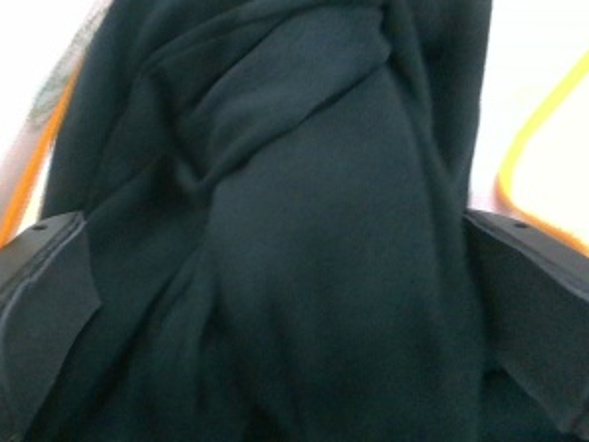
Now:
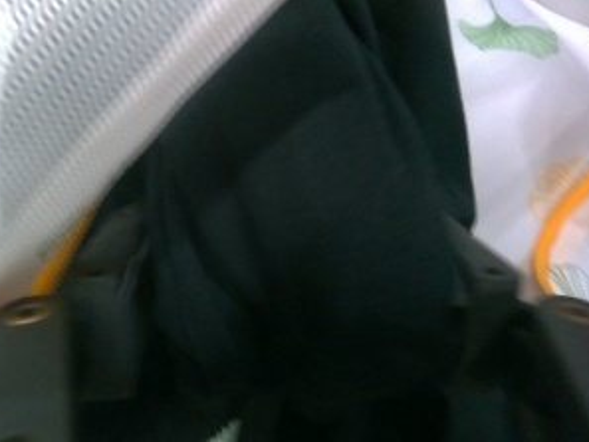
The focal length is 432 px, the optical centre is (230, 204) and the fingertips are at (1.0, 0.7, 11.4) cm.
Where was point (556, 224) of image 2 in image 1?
[521, 144]
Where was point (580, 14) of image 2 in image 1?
out of view
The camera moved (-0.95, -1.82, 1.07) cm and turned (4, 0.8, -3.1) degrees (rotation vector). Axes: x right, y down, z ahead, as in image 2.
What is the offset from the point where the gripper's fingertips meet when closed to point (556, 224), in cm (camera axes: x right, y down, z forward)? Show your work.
Same point in image 1: (521, 144)
Lens distortion: small
Corrected for the turn = (521, 144) rotated by (-4, -0.8, 3.1) degrees = (513, 190)
Disparity in x = 513 − 556 = -43 px
Pixels from centre = 513 − 230 = 283 px
Depth = (focal length × move right − pixels from centre × move ahead) ÷ disparity = (432 × (-0.95) − 283 × 1.07) ÷ (-43) = (-410.4 − 302.81) ÷ (-43) = -713.21 ÷ (-43) = 16.6 cm
Right of the camera ≈ 12.7 cm
Down from the camera ≈ 0.8 cm
From the fingertips = (right, down, depth) − fingertips = (12.7, 0.8, 16.6) − (1.0, 0.7, 11.4) = (11.7, 0.1, 5.2) cm
Between the fingers? no
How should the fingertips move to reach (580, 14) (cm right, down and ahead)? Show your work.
Same point in image 1: out of view, so can't triangulate
Depth ≈ 23.5 cm
Right of the camera ≈ 19.2 cm
Down from the camera ≈ -10.5 cm
From the fingertips = (right, down, depth) − fingertips = (19.2, -10.5, 23.5) − (1.0, 0.7, 11.4) = (18.2, -11.2, 12.1) cm
Between the fingers? no
